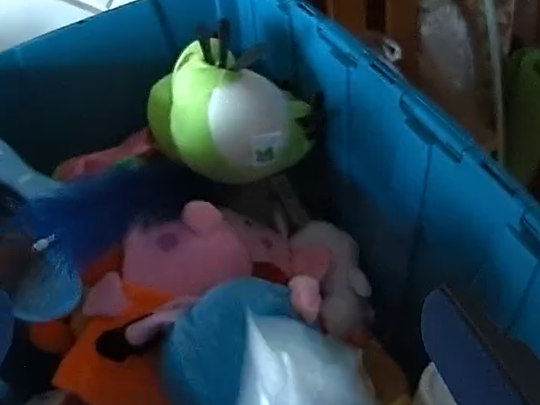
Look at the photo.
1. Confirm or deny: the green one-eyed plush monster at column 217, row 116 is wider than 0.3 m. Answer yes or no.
No
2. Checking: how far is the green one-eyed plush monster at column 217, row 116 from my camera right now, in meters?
0.397 m
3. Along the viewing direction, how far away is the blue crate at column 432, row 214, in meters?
0.311 m
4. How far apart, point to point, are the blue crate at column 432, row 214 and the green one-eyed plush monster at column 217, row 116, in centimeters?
18.2 cm
